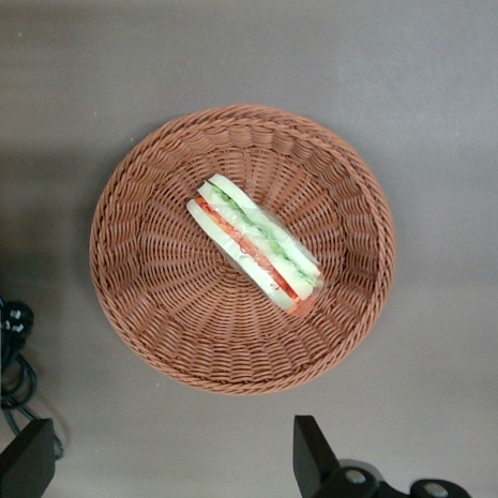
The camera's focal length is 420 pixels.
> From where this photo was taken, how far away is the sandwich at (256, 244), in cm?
34.7 centimeters.
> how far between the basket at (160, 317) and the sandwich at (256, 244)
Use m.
0.166 meters.
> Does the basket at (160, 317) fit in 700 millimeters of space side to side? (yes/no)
Yes.
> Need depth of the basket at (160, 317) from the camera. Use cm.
45.7 centimeters.
